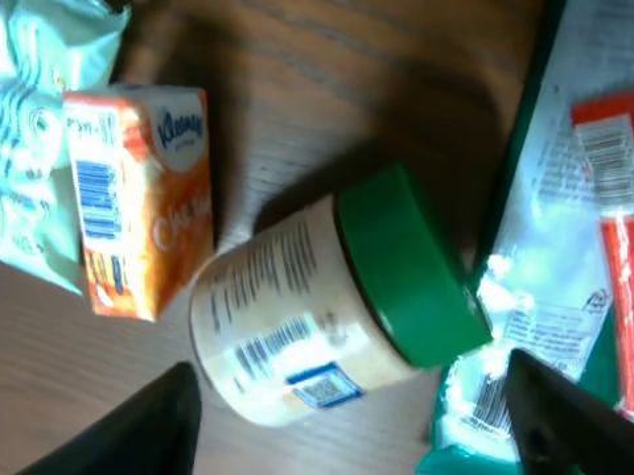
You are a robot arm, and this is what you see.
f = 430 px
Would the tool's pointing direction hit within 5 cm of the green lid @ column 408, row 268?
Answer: yes
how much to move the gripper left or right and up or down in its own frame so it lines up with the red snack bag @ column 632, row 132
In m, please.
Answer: Shift 0.091 m right and 0.045 m up.
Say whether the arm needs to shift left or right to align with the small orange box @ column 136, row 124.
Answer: Left, as far as I can tell.
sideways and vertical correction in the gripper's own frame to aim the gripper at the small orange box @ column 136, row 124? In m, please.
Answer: You'd move 0.058 m left and 0.050 m up.
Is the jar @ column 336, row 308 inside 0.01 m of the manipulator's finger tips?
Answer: no
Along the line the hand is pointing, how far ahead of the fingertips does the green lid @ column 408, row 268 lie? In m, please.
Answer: About 0.027 m, forward only.
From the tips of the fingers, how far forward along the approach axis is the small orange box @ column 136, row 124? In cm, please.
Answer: 4.9 cm ahead.
